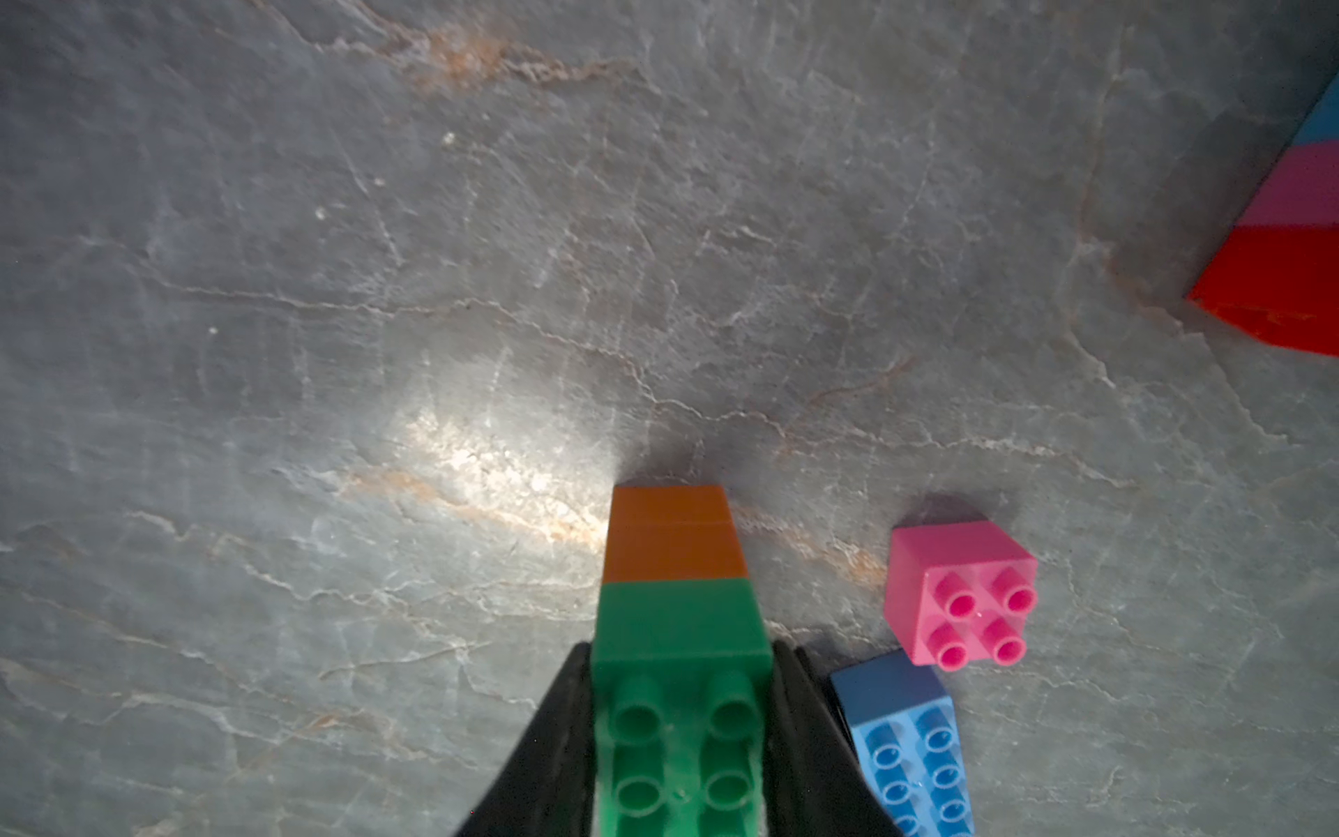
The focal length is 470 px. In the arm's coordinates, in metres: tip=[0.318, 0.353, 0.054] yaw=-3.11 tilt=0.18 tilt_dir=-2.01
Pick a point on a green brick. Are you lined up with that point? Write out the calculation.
Green brick: pixel (681, 622)
Going straight down, the gripper lands at: (676, 674)
Gap right in the picture ≈ 0.000 m
Gap up in the picture ≈ 0.015 m
Picture right, in the arm's axes = (cos(yaw), sin(yaw)) = (cos(-3.11), sin(-3.11)) = (-1.000, -0.032)
Picture up, in the arm's axes = (-sin(yaw), cos(yaw)) = (0.032, -1.000)
Move = gap right × picture right + gap up × picture up = 0.000 × (-1.000, -0.032) + 0.015 × (0.032, -1.000) = (0.000, -0.015) m
New position = tip + move = (0.318, 0.353) + (0.000, -0.015) = (0.318, 0.338) m
Length of the move = √(0.000² + (-0.015)²) = 0.015 m
Lined up (within 0.02 m)? 0.015 < 0.02, so yes
